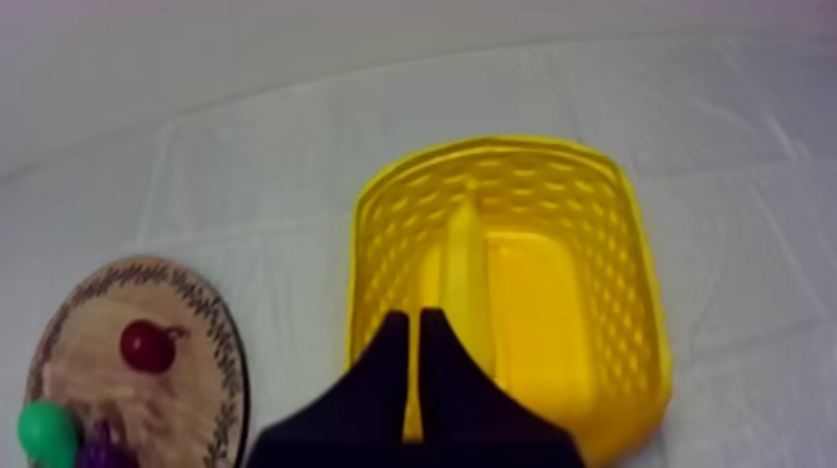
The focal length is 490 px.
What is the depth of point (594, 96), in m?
0.474
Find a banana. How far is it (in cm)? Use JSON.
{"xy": [465, 264], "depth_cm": 35.9}
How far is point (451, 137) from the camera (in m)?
0.470
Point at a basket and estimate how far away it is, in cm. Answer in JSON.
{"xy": [628, 274], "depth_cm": 30.0}
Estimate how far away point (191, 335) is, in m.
0.390
